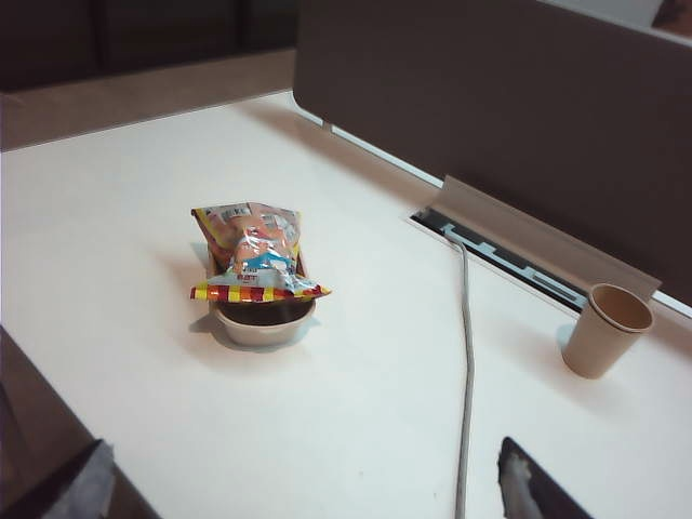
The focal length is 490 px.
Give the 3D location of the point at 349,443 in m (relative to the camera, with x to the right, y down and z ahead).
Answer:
(-0.002, 0.180, 0.478)

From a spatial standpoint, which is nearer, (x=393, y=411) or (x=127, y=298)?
(x=393, y=411)

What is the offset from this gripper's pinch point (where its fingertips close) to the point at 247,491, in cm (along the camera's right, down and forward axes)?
(-8.2, 16.4, 33.0)

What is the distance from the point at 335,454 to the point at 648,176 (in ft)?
1.876

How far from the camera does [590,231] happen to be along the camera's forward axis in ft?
2.554

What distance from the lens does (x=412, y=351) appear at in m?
0.590

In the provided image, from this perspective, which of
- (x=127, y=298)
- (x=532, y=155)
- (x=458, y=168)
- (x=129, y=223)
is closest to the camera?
(x=127, y=298)

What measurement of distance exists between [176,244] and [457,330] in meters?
0.394

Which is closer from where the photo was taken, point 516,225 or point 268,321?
point 268,321

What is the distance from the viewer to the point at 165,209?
0.731 meters

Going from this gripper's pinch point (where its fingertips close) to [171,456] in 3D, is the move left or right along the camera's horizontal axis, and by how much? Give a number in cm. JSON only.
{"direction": "left", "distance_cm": 15.2}

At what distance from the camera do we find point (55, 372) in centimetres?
48.6

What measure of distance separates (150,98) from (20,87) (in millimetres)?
667

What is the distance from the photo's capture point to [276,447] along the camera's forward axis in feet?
1.520

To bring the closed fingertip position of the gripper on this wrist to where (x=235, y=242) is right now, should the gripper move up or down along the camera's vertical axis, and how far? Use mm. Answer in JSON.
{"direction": "up", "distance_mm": 54}

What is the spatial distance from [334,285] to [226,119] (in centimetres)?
53.4

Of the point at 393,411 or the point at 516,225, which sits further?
the point at 516,225

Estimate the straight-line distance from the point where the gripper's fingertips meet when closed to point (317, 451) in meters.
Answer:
0.399

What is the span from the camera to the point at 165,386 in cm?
49.4

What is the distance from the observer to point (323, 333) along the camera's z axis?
0.589 metres

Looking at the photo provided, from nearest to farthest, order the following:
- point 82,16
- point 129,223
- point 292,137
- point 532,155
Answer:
point 129,223
point 532,155
point 292,137
point 82,16

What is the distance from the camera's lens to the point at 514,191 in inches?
32.84

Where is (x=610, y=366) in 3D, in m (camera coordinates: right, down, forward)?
(0.309, 0.129, 0.591)

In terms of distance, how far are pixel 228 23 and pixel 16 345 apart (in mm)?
3416

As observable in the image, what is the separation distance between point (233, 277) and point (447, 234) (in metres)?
0.424

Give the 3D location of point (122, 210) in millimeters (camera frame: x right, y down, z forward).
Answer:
(-330, -69, 710)

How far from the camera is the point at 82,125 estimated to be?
251.2 cm
